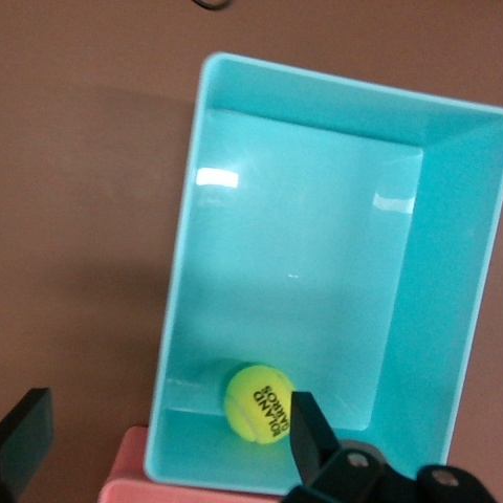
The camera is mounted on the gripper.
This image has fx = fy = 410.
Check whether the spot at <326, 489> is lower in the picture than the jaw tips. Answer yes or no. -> Yes.
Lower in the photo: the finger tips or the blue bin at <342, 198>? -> The finger tips.
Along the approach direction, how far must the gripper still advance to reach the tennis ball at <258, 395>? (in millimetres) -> 177
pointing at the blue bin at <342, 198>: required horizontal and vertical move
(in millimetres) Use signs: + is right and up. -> (152, 86)
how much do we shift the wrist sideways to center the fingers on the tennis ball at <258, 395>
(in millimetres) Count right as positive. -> 62
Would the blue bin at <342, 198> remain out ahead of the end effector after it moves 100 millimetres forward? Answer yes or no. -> Yes.
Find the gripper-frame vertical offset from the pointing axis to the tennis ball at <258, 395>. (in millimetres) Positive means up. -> -85
